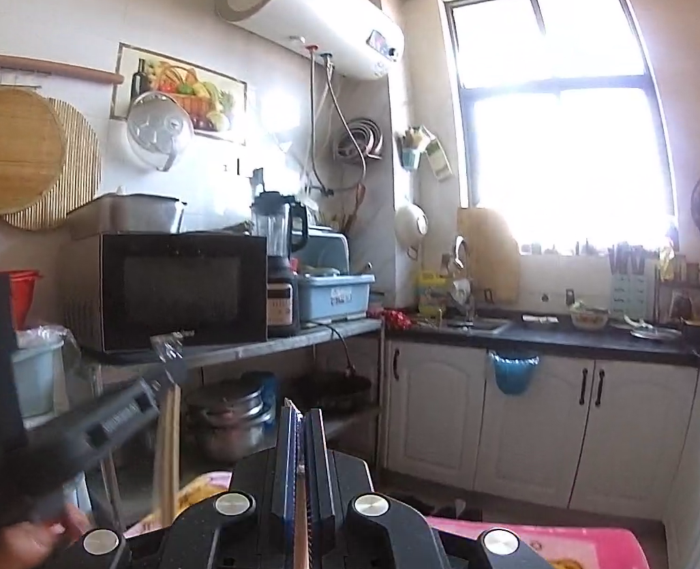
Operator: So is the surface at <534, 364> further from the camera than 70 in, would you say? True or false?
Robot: False.
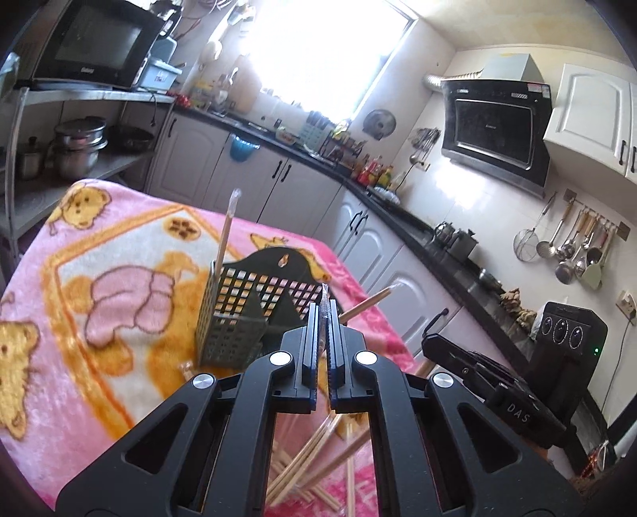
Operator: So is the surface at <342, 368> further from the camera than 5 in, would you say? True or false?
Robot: False.
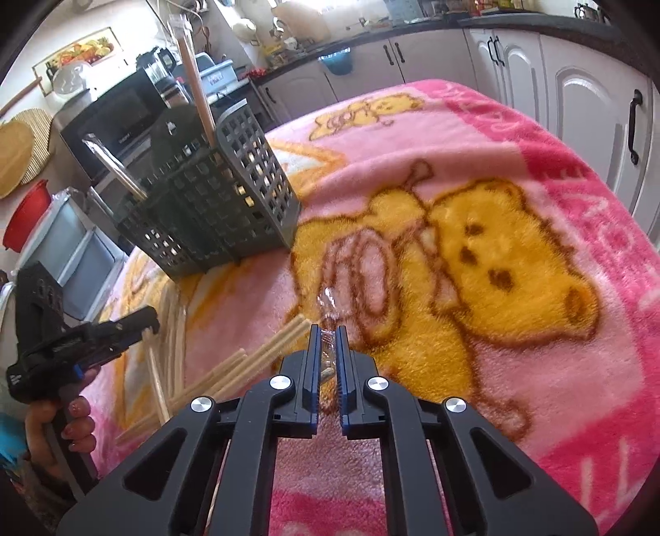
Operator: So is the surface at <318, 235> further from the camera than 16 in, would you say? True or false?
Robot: False.
